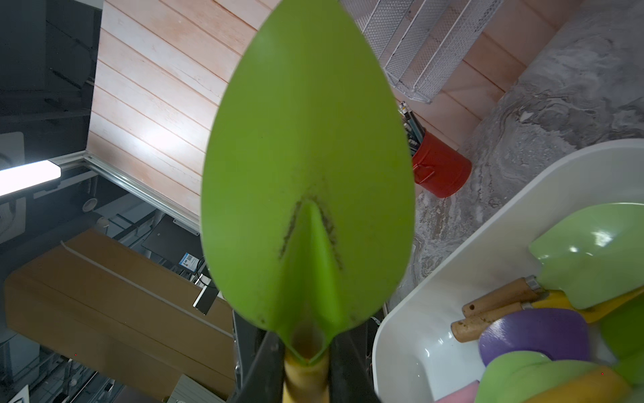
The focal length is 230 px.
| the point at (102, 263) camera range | 214.3 cm |
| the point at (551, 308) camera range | 21.2 cm |
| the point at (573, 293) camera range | 20.8 cm |
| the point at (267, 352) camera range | 7.2 cm |
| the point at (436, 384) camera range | 29.5 cm |
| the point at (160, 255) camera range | 83.2 cm |
